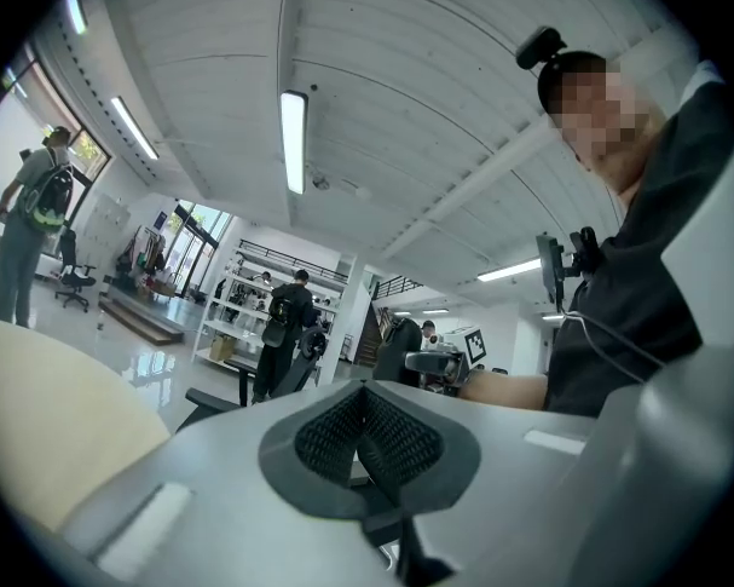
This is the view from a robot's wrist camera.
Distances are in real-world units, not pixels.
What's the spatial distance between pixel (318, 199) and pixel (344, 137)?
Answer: Straight line: 121 cm.
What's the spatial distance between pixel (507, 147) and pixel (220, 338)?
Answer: Straight line: 398 cm.
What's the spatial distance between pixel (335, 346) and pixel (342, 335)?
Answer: Straight line: 23 cm.
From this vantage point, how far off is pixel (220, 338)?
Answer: Roughly 217 cm.
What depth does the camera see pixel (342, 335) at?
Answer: Looks like 320 cm.
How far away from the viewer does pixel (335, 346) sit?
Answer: It's about 313 cm away.
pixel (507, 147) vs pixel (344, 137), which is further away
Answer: Pixel (344, 137) is more distant.
